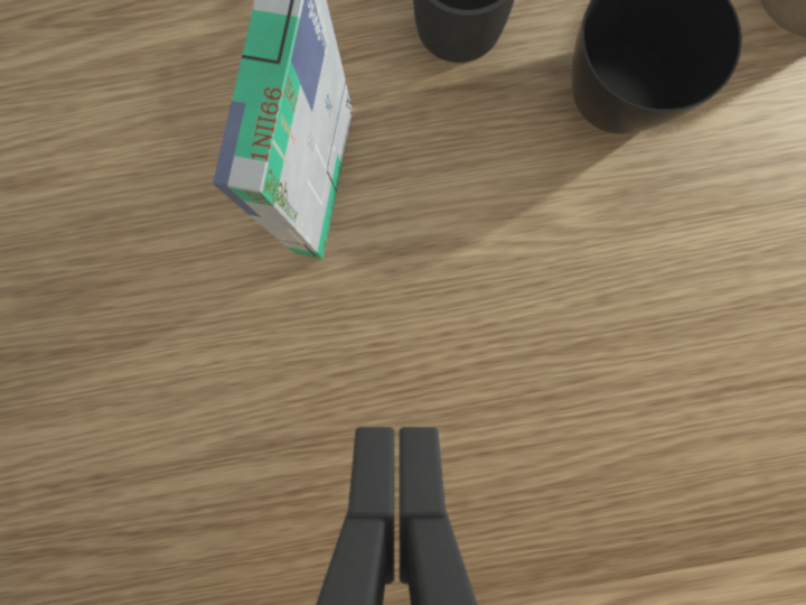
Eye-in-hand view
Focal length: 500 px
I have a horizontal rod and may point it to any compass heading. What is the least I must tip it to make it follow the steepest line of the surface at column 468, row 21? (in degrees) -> ~90 deg
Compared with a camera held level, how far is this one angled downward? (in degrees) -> ~84 deg
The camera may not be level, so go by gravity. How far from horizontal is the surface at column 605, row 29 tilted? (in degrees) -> ~73 deg
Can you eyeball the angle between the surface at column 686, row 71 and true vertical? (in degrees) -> ~17 deg
